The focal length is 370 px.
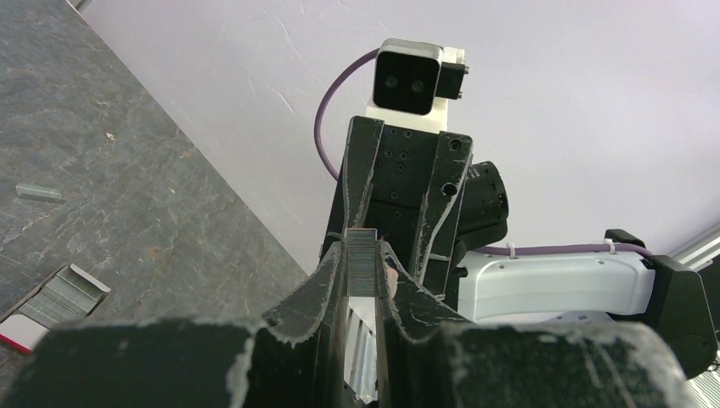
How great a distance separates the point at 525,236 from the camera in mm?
670

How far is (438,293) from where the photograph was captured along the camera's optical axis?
219mm

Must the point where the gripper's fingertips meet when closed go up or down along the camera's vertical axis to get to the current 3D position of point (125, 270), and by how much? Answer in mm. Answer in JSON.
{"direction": "down", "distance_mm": 44}

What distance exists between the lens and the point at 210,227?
51.3 cm

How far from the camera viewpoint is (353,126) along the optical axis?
0.761 ft

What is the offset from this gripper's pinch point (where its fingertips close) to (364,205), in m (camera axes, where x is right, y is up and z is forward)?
(0.001, 0.018, 0.052)

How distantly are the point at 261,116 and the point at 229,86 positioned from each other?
0.08 m

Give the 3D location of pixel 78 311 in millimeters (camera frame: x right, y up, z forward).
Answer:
(-221, -82, 279)

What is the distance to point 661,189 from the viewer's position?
626mm

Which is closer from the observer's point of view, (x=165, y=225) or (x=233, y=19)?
(x=165, y=225)

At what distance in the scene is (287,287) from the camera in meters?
0.58

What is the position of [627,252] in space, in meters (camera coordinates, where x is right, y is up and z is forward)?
(0.252, -0.046, 0.351)

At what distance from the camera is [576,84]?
59.6 cm

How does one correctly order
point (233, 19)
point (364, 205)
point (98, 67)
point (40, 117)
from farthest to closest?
point (233, 19), point (98, 67), point (40, 117), point (364, 205)

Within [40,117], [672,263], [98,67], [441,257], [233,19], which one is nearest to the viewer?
[441,257]

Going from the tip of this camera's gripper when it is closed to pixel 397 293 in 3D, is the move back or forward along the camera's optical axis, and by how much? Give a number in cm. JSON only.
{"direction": "back", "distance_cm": 5.8}

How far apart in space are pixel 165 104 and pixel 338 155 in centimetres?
31.8

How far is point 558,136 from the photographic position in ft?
2.04

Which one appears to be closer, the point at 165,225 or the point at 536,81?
the point at 165,225

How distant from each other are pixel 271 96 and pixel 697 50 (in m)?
0.68

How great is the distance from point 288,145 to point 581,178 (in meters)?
0.52

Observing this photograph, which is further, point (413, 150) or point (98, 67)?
point (98, 67)

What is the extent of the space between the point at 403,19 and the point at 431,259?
1.682 feet

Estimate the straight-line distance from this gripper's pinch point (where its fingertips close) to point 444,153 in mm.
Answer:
101

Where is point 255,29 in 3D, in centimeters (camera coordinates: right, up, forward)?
(-18.9, 30.0, 62.3)

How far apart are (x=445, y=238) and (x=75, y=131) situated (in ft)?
1.43

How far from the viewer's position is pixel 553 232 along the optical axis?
0.67 metres
